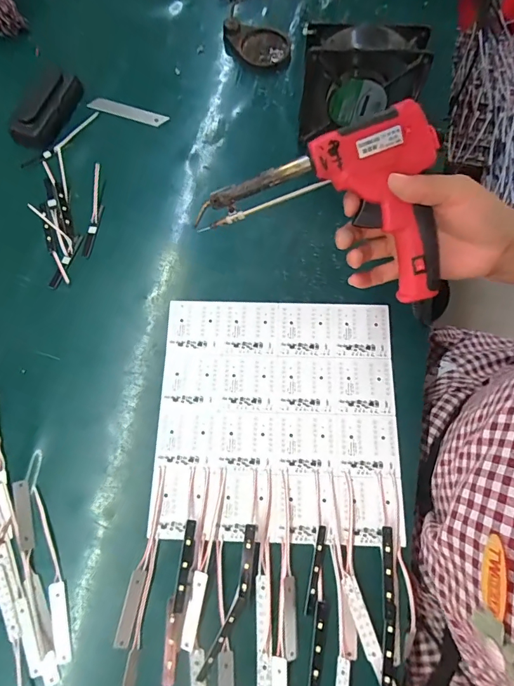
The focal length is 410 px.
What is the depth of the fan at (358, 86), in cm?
44.7
